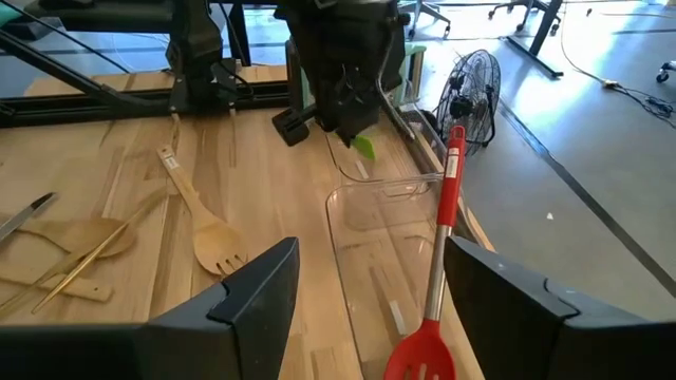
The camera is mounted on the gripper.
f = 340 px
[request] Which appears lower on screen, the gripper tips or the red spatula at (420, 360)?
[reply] the red spatula at (420, 360)
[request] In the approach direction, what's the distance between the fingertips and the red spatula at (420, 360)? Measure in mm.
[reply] 174 mm
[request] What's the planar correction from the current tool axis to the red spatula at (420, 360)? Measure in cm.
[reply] right: 7.0 cm / down: 23.5 cm
